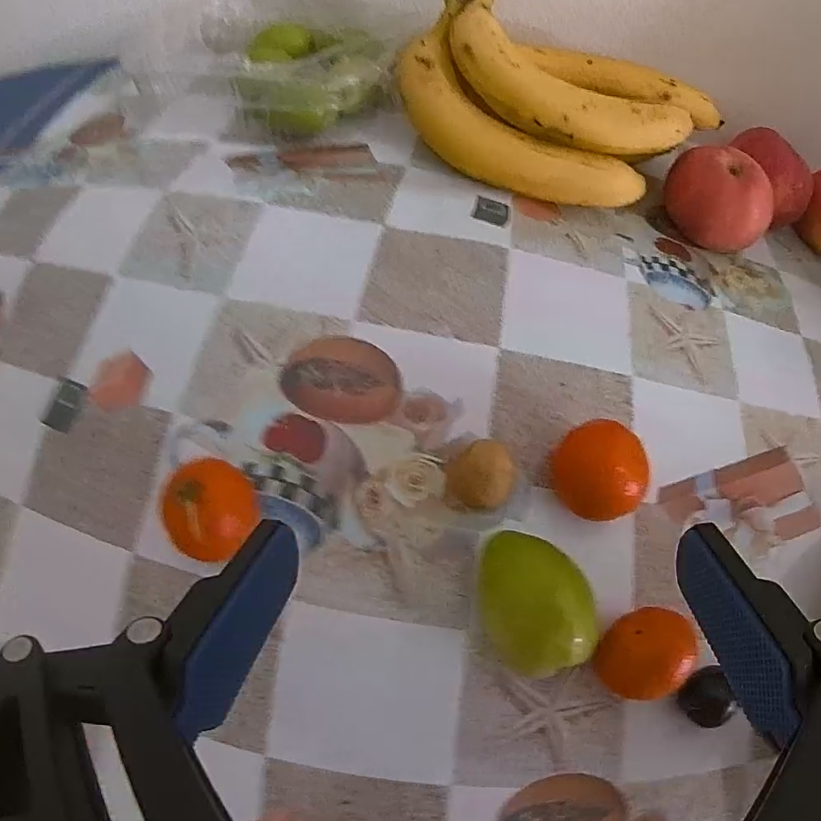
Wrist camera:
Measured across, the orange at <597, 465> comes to 1.5 inches.
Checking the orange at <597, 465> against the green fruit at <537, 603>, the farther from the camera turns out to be the orange.
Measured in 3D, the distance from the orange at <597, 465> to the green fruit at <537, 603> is 2.2 inches.
